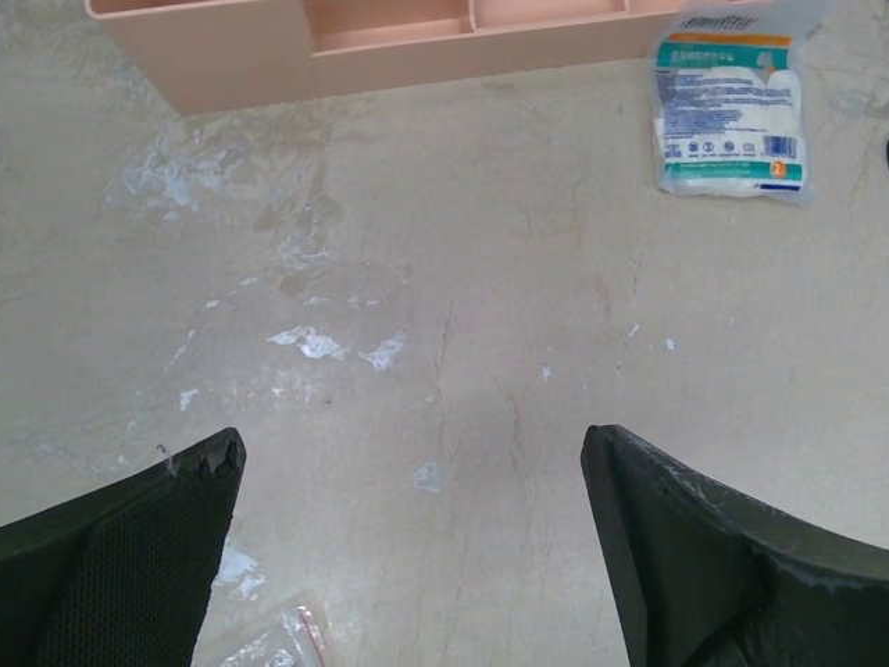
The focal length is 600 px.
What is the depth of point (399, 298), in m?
0.323
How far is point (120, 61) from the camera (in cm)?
32.4
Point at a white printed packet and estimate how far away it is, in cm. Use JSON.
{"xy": [727, 93], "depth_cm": 33.2}
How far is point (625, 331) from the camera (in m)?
0.329
